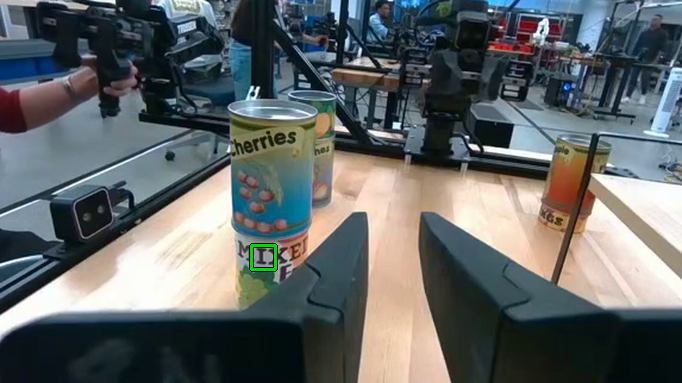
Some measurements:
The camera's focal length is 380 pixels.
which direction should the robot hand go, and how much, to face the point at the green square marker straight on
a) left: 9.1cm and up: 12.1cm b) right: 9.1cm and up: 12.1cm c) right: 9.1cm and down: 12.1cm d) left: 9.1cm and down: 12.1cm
d) left: 9.1cm and down: 12.1cm
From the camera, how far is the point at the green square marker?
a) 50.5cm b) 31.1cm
b) 31.1cm
